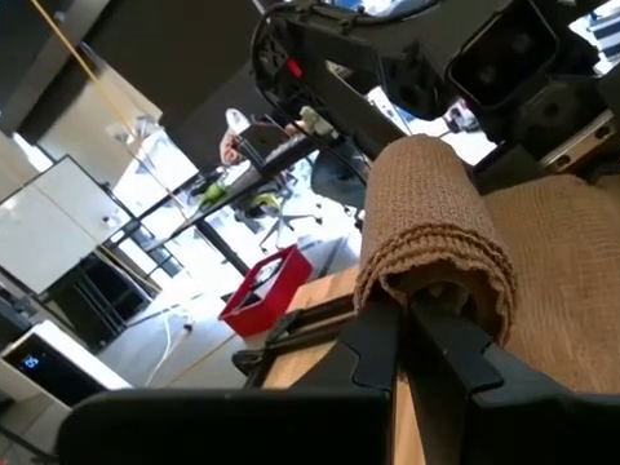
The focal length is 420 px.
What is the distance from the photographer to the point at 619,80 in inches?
6.77

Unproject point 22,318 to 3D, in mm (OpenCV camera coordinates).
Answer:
(-929, 280, 1446)

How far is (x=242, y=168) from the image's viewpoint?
2526 millimetres

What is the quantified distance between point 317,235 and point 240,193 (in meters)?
1.215

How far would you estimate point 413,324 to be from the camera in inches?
3.30

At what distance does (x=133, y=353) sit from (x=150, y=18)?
2.805 meters

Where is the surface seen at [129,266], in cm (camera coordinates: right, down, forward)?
(-180.3, 34.8, 440.5)

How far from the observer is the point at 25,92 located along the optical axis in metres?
4.019

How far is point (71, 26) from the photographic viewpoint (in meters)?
3.560

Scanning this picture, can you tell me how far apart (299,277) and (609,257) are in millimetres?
2570

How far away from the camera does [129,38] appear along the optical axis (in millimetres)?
3469

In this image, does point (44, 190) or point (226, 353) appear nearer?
point (226, 353)

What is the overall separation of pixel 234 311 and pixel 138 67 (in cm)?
228.8

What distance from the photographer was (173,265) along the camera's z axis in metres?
4.572

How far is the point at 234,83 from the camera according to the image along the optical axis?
11.053 feet

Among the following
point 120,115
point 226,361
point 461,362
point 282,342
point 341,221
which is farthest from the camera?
point 120,115

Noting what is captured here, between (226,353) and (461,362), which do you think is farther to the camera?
(226,353)

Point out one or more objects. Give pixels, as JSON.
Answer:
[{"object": "brown roll", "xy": [433, 221]}]
